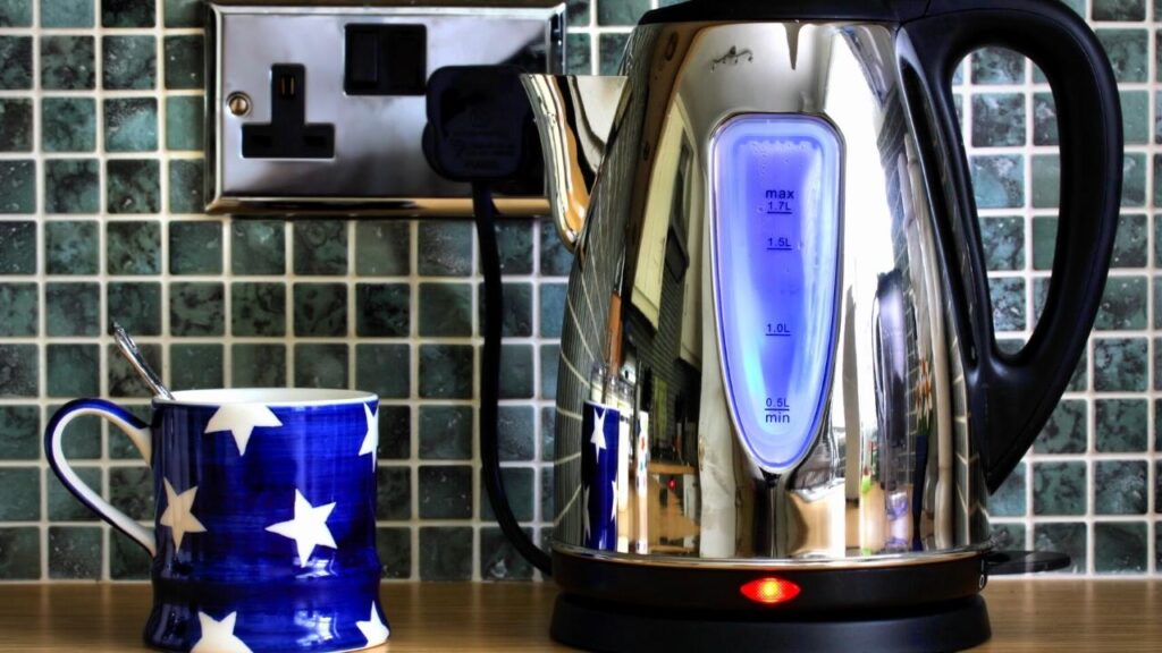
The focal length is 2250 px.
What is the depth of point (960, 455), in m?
0.838
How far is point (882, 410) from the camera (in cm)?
81.7
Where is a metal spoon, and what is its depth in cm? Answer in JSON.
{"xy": [140, 362], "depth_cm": 88.9}
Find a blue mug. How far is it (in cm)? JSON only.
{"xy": [253, 516], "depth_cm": 82.7}
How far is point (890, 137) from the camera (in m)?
0.831
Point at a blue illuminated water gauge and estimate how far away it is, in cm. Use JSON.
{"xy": [777, 278], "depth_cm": 81.2}
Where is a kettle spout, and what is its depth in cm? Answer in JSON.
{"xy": [574, 140], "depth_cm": 86.6}
